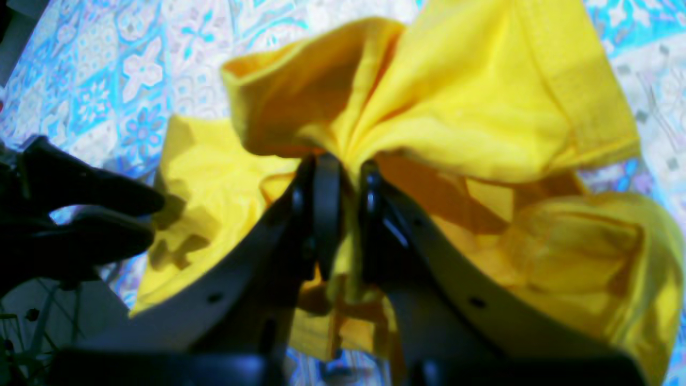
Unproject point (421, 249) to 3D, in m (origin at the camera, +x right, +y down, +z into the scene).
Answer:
(0.019, 0.014, 0.072)

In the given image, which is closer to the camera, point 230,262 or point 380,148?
point 230,262

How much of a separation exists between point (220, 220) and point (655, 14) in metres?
0.328

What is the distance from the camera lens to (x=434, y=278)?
0.206ft

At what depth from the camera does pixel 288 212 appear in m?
0.089

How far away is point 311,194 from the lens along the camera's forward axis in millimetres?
96

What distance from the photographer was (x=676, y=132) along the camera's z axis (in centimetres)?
16.7

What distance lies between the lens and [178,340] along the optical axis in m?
0.047

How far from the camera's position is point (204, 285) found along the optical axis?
0.062 metres

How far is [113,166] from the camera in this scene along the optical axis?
33.5 cm

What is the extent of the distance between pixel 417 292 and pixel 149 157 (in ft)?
1.119

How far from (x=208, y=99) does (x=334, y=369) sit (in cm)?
27.5

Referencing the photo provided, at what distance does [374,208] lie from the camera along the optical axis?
0.093m

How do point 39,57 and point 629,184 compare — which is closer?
point 629,184

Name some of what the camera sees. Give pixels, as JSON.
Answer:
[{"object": "fabric", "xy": [429, 106]}]

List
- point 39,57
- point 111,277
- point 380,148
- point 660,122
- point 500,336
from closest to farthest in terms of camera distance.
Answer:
point 500,336 → point 380,148 → point 660,122 → point 111,277 → point 39,57

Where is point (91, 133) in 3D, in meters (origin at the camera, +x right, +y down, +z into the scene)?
(-0.312, -0.075, 0.362)

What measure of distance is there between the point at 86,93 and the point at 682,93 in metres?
0.587
